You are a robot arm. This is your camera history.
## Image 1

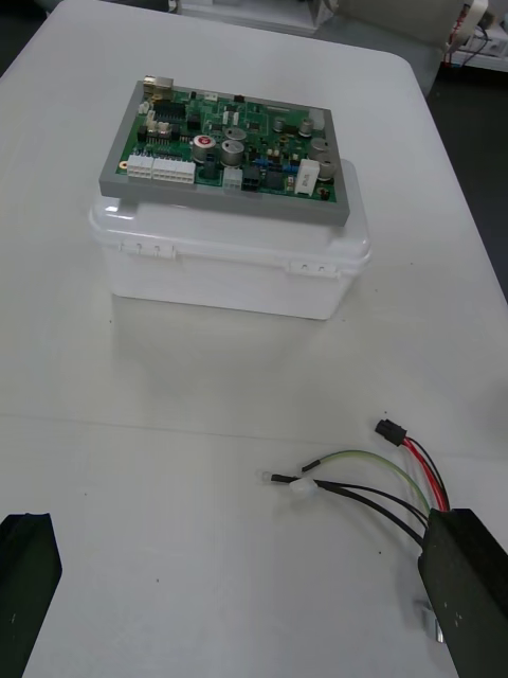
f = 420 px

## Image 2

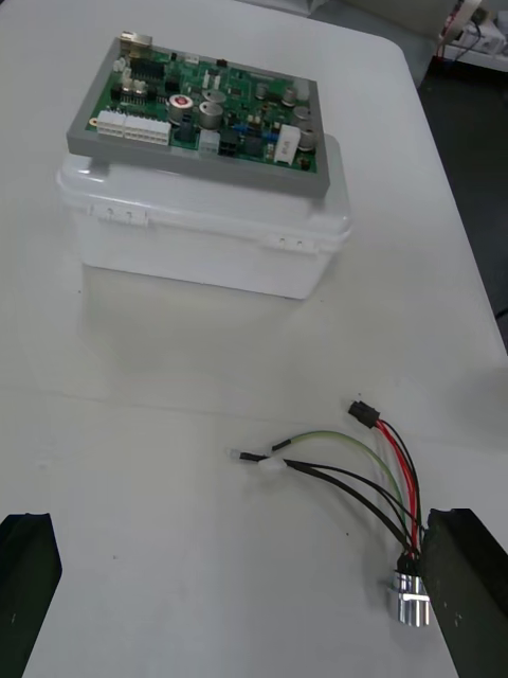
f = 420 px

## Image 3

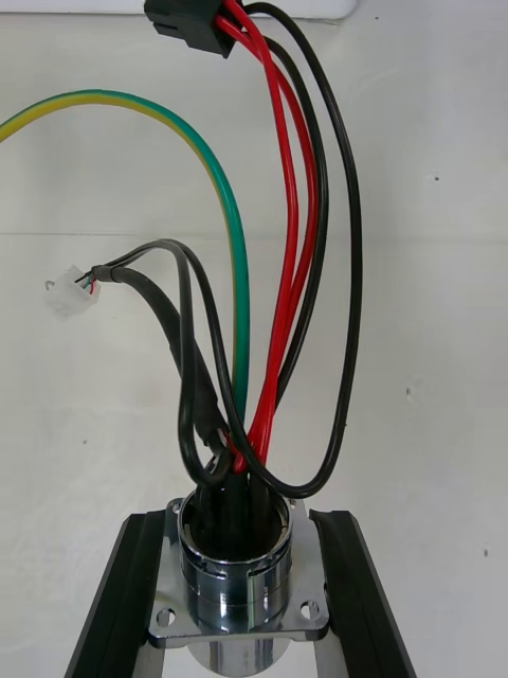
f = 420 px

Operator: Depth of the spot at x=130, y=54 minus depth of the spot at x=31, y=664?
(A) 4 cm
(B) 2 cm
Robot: A
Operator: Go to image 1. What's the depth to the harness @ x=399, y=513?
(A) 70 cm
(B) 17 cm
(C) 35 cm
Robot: C
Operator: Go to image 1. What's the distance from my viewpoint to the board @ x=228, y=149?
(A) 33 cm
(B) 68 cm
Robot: A
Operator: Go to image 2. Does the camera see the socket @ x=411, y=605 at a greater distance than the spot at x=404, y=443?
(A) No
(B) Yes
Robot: A
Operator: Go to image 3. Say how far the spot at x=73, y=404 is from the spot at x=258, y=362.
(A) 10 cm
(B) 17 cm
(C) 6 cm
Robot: A
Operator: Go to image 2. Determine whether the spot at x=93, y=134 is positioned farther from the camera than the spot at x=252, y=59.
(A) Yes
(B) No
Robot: B
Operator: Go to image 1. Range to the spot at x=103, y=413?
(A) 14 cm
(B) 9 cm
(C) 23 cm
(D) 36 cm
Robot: D
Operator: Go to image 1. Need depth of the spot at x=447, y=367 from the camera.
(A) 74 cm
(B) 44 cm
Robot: B
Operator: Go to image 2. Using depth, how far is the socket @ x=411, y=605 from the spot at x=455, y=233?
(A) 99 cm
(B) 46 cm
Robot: B
